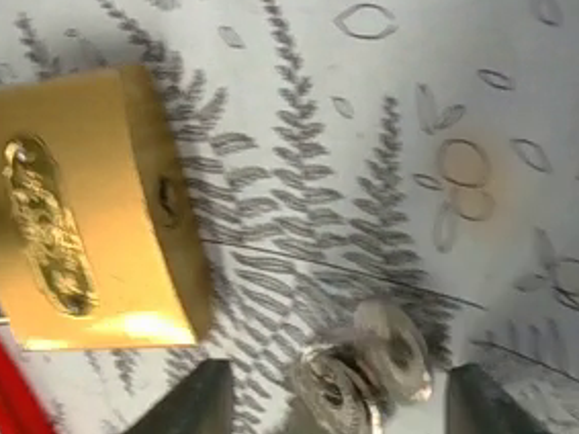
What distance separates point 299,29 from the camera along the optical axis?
15.0 centimetres

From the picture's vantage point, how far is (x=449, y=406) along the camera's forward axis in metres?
0.137

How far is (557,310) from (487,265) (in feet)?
0.043

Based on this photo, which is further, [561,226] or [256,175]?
[256,175]

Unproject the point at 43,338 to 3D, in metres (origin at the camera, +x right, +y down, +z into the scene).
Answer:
(-0.053, 0.027, 0.197)

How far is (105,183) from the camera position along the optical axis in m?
0.173

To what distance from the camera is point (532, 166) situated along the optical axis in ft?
0.425

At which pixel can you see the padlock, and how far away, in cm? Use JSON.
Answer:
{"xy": [74, 211], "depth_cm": 17.8}

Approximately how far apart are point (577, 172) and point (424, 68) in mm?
29

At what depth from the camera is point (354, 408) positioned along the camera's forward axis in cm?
16.3

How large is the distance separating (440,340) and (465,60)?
4.9 cm

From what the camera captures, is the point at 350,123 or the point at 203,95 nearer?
the point at 350,123

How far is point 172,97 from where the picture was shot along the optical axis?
0.175 meters

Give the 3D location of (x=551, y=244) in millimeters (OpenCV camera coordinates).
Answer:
(40, 4, 132)

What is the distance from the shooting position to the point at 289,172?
0.162 metres

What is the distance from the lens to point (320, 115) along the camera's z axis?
0.153m

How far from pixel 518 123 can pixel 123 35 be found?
0.280ft

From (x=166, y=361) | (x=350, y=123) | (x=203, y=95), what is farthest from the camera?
(x=166, y=361)
